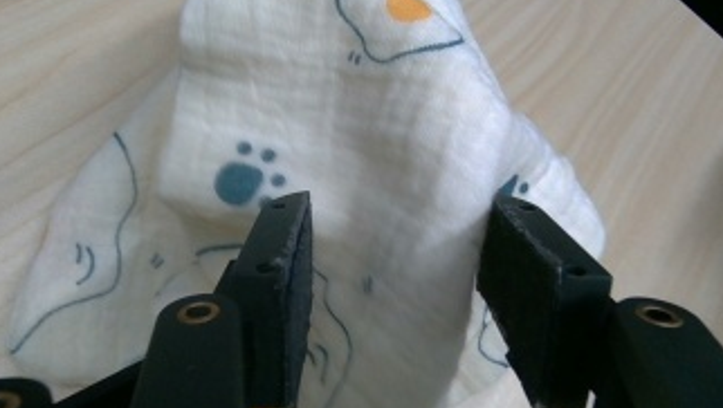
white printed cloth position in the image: <328, 135>
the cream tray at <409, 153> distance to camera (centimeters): Not in view
